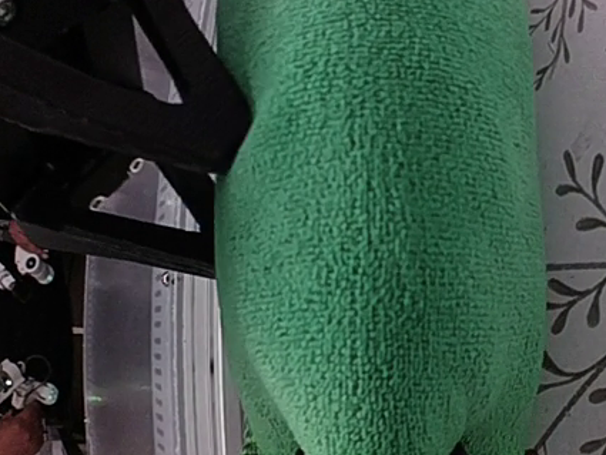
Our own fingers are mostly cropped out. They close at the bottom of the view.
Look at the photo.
Input: In the image from the wrist camera, what shift lines the gripper up on the green towel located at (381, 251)? In cm, please. Just the number. Use signs: + is right and down.
Output: [-0.1, -5.0]
